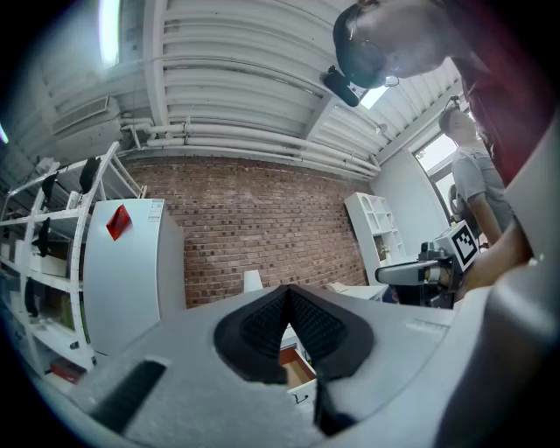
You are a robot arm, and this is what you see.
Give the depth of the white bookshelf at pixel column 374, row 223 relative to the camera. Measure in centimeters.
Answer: 168.0 centimeters
